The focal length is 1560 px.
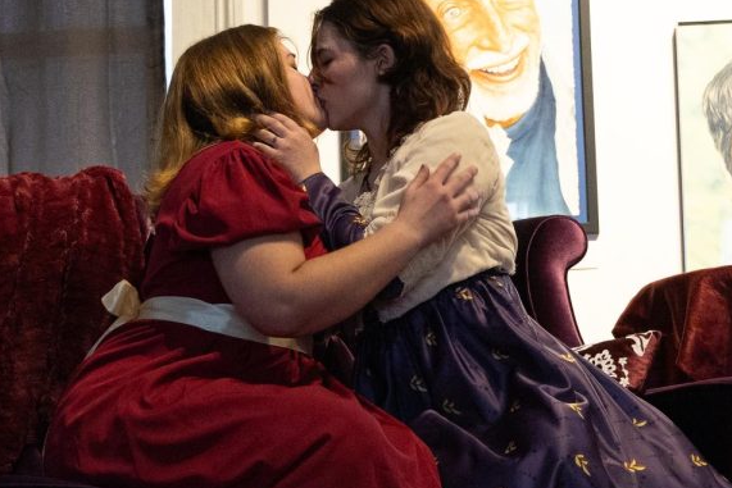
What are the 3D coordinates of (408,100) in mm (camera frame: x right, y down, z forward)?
(63, -211, 2317)

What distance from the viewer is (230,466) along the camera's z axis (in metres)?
1.84

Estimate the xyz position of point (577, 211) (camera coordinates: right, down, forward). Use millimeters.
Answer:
(536, -82, 3945)

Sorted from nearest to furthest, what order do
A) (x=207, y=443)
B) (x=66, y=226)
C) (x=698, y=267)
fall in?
(x=207, y=443), (x=66, y=226), (x=698, y=267)

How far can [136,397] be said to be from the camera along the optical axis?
197cm

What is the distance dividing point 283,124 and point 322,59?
210 millimetres

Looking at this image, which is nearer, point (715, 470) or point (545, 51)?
point (715, 470)

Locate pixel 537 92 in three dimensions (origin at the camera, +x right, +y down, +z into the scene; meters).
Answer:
(0.44, -0.39, 4.01)

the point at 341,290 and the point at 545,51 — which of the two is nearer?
the point at 341,290

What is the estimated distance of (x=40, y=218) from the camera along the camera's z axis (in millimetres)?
2625

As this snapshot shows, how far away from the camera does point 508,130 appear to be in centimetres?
401

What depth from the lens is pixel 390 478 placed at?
185 cm

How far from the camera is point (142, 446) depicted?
192 cm

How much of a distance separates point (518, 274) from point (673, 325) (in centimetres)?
37

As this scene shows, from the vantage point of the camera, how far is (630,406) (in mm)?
2174

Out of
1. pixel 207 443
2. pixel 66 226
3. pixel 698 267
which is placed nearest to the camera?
pixel 207 443

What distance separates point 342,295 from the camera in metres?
1.96

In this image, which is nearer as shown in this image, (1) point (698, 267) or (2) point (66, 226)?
(2) point (66, 226)

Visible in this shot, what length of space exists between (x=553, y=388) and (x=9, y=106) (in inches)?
99.6

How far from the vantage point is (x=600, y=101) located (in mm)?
3999

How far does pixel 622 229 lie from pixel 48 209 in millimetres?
1756

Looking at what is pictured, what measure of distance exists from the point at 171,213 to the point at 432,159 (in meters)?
0.37

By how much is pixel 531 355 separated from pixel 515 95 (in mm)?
1962
